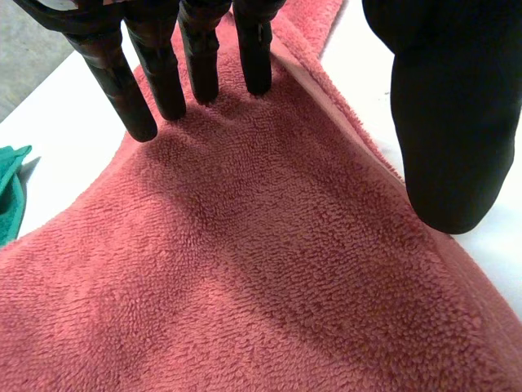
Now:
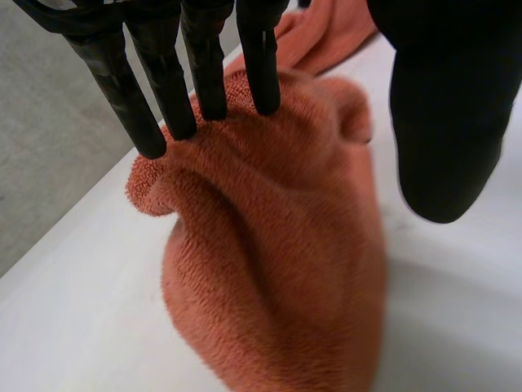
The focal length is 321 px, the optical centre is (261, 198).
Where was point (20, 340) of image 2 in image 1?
out of view
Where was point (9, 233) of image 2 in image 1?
out of view
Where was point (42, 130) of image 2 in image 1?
out of view
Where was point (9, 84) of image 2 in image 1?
out of view
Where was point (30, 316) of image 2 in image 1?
out of view
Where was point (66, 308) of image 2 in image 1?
out of view
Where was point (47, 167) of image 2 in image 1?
out of view
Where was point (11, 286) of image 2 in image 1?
out of view
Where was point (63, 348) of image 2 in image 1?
out of view
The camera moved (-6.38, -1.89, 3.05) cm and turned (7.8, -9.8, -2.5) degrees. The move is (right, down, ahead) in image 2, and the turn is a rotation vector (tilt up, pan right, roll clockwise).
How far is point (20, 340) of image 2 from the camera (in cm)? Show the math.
Match in image 1: out of view, so can't triangulate
Depth by eye ≈ 34.3 cm
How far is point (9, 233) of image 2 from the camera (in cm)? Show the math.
Match in image 1: out of view, so can't triangulate
Depth by eye ≈ 61.0 cm
